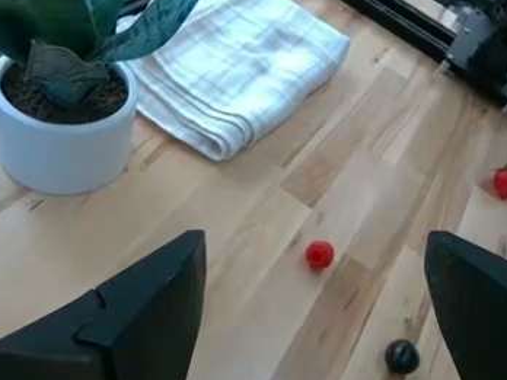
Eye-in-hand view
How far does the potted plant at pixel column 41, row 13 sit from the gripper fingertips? The gap is 7.9 inches.
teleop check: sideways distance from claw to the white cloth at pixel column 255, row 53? Something like 1.6 inches left.
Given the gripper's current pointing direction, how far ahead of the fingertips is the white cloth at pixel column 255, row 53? 16.9 inches in the pointing direction.
